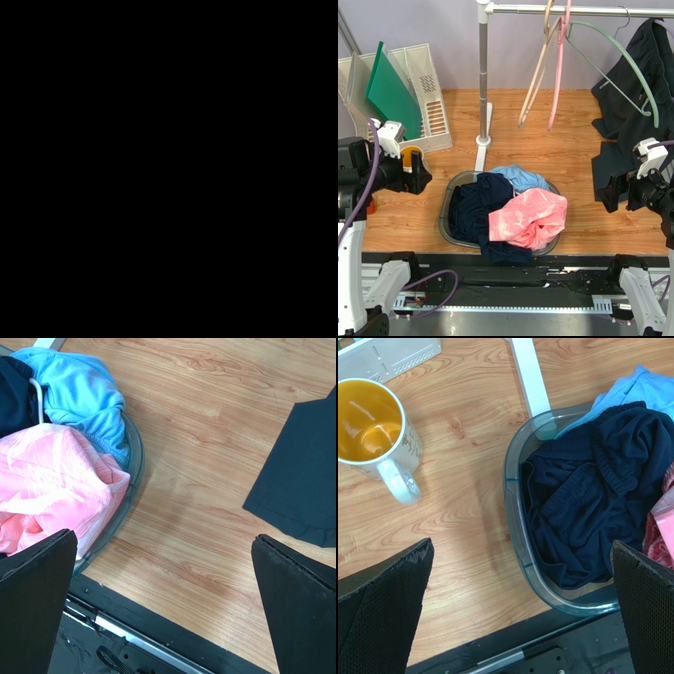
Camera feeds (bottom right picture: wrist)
Between the point at column 560, row 508 and the point at column 367, row 620, the one closer to the camera is the point at column 367, row 620.
Of the point at column 493, row 528 and the point at column 608, row 453, the more remote from the camera is the point at column 493, row 528.
The distance from the camera to the yellow-lined mug at column 364, row 425 is 38.4 centimetres.
The scene depth at the point at column 464, row 593 is 41.7 centimetres.
